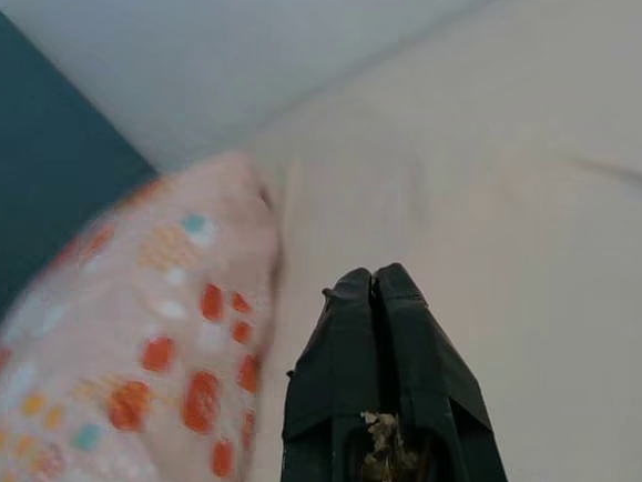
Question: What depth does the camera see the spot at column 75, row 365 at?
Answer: approx. 33.7cm

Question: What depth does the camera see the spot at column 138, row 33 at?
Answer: approx. 81.1cm

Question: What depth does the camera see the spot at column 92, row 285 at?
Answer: approx. 40.4cm

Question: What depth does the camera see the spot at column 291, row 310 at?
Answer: approx. 43.3cm

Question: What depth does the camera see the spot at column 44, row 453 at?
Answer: approx. 29.9cm

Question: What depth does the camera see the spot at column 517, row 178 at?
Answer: approx. 38.5cm

